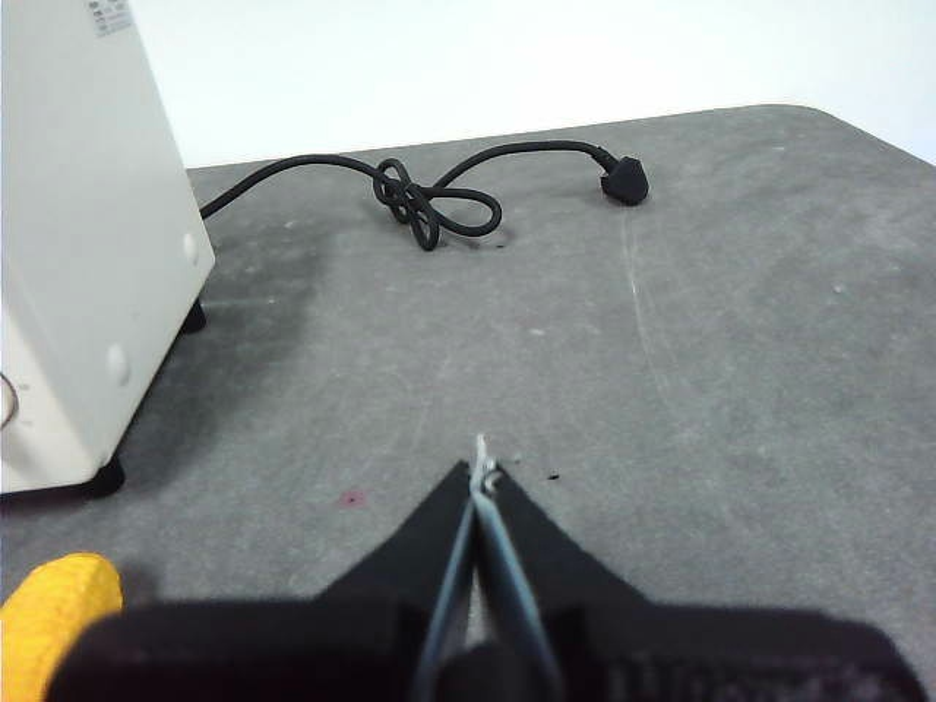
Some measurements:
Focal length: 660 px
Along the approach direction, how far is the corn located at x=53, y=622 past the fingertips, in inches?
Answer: 2.0 in.
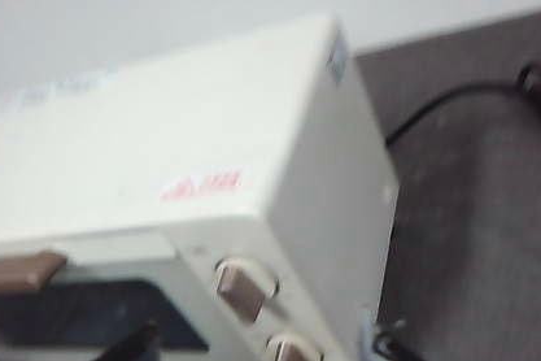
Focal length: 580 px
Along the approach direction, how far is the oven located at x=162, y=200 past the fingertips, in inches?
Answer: 7.4 in.
